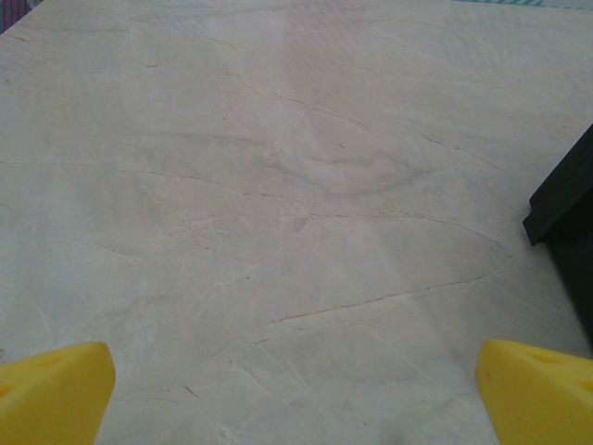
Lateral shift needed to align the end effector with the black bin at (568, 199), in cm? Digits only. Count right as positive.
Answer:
11.7
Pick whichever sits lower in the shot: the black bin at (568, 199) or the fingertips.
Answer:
the fingertips
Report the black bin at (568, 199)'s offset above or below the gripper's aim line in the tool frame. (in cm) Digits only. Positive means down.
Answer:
-1.5
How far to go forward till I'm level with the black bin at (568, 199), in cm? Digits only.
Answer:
7.3
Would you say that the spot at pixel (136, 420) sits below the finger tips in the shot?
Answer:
yes
